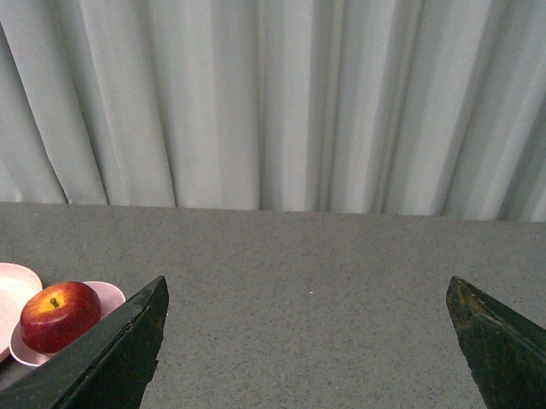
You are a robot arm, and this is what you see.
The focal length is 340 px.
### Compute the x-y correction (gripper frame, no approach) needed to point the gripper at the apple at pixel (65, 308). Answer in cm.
left by 23.4 cm, then down by 20.7 cm

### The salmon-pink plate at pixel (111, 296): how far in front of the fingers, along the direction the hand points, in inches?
9.7 in

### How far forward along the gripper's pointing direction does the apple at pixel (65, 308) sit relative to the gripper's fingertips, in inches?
7.3 in

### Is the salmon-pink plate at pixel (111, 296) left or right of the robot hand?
left

